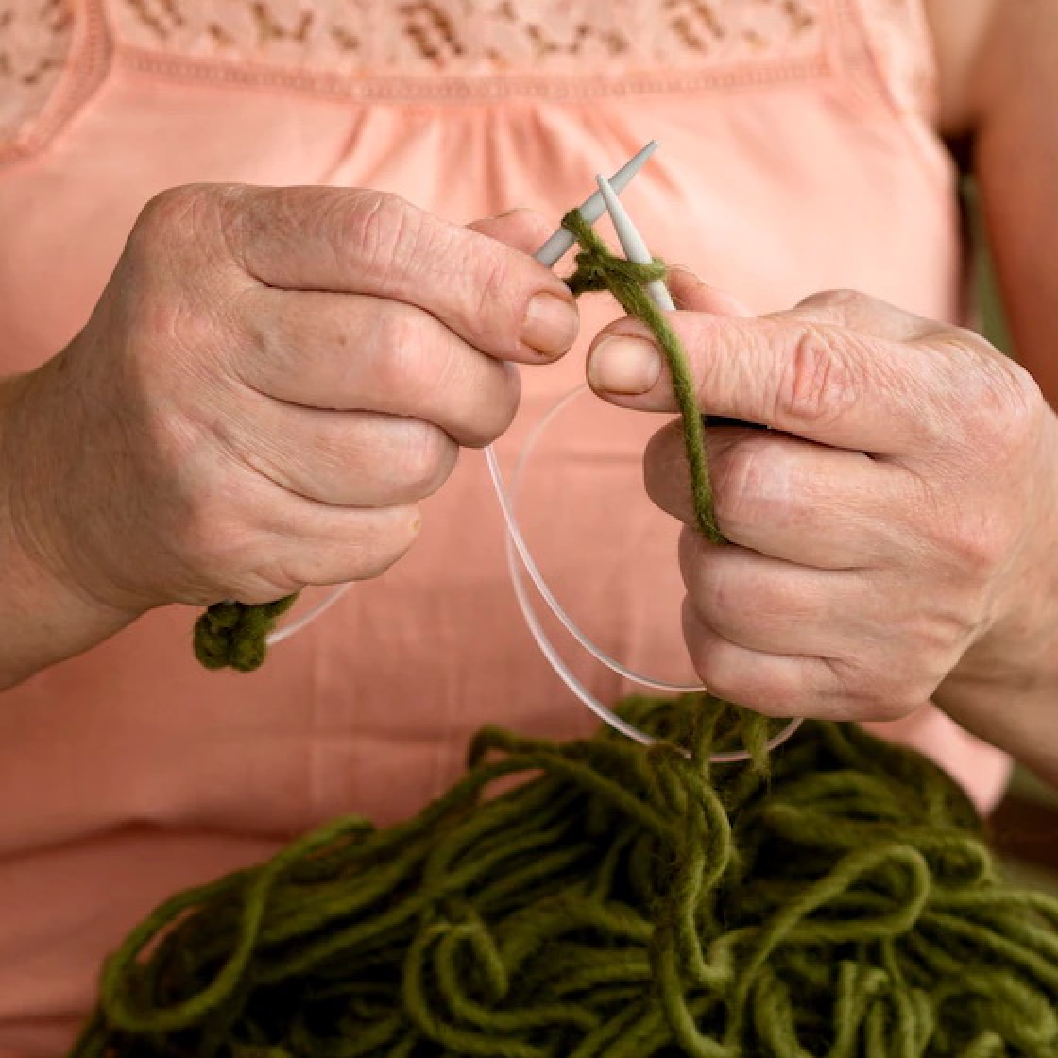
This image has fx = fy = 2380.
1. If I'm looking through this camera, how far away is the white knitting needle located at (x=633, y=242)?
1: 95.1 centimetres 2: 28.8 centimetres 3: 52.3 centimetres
3
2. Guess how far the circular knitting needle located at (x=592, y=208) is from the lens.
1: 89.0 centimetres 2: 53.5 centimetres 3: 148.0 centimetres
2
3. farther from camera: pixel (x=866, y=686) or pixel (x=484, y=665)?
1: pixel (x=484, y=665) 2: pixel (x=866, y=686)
1
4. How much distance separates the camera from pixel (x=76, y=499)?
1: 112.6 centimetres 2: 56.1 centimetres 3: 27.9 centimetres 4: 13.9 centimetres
2
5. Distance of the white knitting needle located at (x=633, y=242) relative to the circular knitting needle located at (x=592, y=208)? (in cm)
1.7 centimetres
